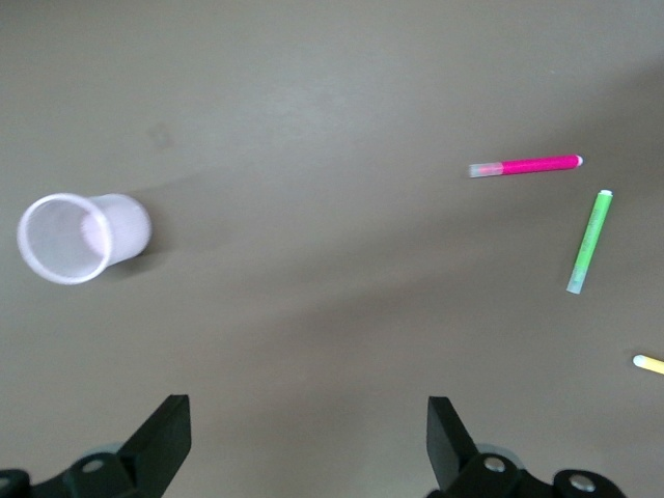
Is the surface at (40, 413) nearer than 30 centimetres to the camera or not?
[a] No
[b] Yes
[a]
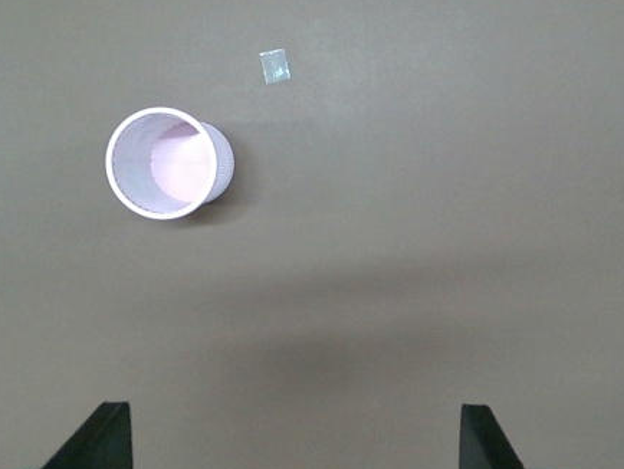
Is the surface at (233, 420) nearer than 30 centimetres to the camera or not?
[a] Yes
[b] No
[b]
